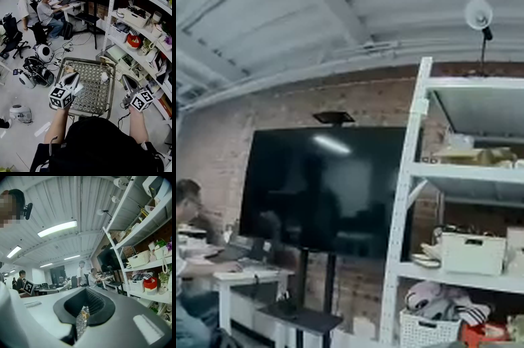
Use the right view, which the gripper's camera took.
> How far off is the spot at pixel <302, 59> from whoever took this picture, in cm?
Roughly 288.3 cm from the viewpoint.
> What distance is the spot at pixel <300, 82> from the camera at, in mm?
Roughly 2780 mm.
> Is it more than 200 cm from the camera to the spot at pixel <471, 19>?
no
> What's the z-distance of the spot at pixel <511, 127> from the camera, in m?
It's 1.266 m away.
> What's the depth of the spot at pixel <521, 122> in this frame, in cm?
I'd say 117.1 cm.
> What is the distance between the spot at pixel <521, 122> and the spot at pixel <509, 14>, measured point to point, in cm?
Roughly 106.5 cm in a straight line.
